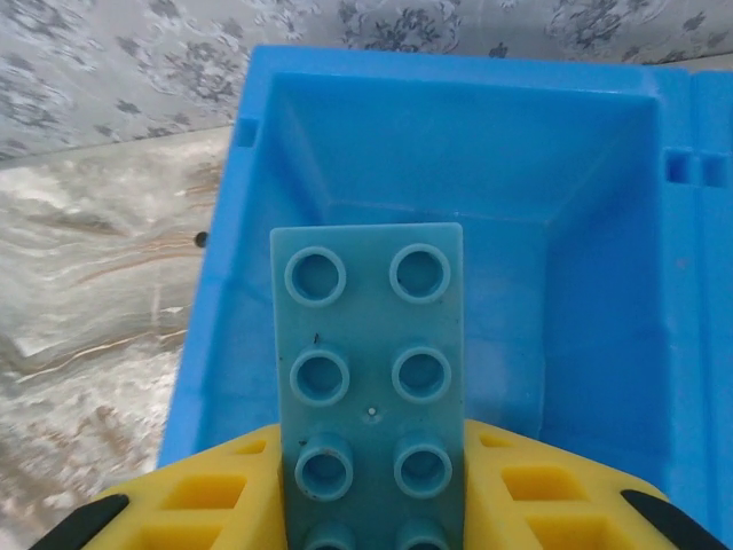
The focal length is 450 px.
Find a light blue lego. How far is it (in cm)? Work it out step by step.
Position in the image: (368, 297)
Endpoints: (279, 389), (462, 386)
Size in pixels = sqrt((462 - 279)^2 + (389 - 386)^2) = 183 px
Real size ≈ 3.0 cm
Depth = focal length * real size / size in pixels = 450 * 3.0 / 183 = 7.4 cm
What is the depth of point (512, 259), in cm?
24.5
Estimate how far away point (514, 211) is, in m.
0.239
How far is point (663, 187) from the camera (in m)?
0.140
